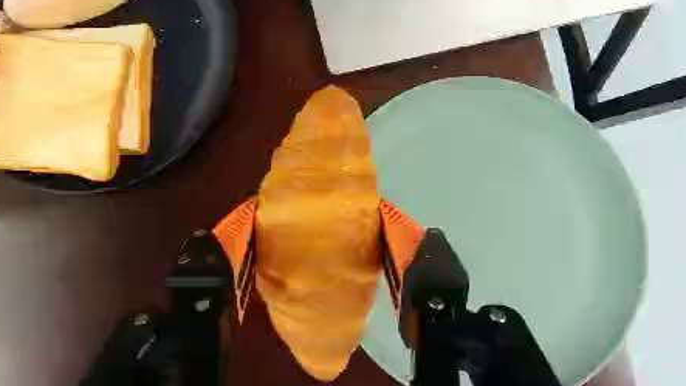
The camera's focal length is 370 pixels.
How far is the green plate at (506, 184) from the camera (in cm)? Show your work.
Physical size ~ 24.1 cm
Opposite edges: (427, 84), (624, 333)
Apparent size = sqrt((624 - 427)**2 + (333 - 84)**2) = 318 px
Depth = focal length * physical size / apparent size = 370 * 24.1 / 318 = 28.0 cm
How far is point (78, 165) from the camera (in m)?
0.278
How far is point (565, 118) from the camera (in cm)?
29.9
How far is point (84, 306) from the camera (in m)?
0.295
